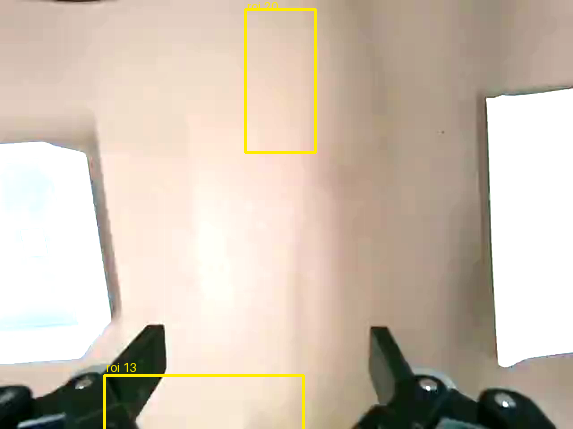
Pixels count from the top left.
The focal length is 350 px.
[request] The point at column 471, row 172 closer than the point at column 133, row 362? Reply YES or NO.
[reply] NO
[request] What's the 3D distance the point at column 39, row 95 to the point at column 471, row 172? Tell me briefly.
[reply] ~72.5 cm
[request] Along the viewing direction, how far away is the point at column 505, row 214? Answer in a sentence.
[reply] It's about 59.0 cm away.
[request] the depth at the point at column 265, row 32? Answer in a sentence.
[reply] I'd estimate 55.2 cm.
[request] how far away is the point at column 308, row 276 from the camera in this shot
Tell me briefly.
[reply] 60.4 cm, roughly.
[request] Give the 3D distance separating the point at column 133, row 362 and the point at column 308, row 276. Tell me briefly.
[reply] About 50.1 cm.
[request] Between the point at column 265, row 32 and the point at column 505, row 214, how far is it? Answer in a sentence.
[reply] That's roughly 50.3 cm.
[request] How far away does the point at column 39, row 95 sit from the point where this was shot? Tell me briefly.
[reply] About 56.1 cm from the camera.
